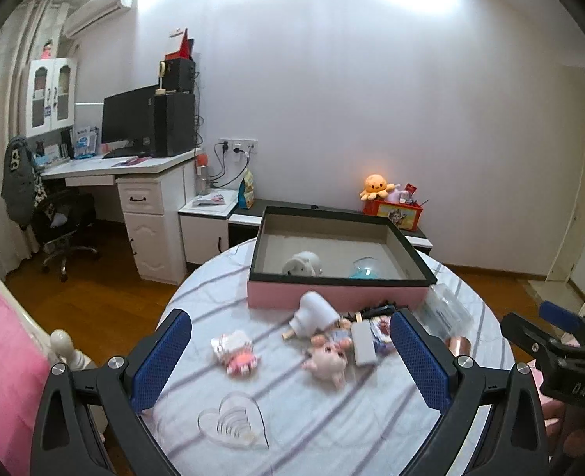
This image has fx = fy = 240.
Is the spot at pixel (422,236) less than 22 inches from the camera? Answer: no
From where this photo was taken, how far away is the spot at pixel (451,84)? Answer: Looks like 1102 millimeters.
